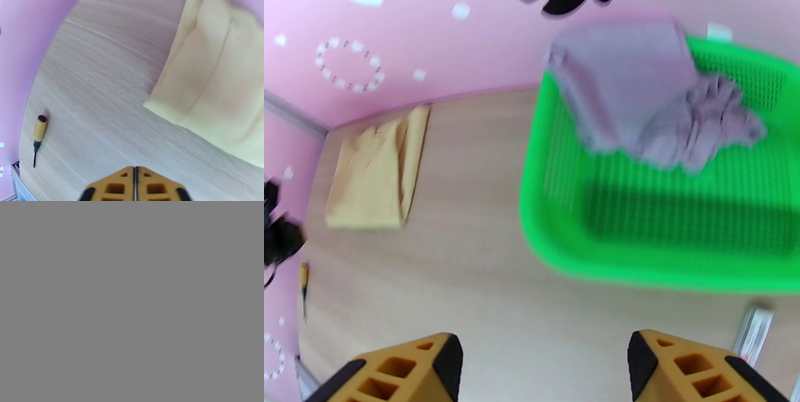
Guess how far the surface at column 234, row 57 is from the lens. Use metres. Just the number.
0.118
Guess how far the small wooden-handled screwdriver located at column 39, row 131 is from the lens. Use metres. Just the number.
0.205
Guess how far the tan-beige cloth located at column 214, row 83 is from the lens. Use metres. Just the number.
0.120
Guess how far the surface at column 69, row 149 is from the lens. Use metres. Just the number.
0.207
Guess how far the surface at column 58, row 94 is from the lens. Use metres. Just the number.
0.209
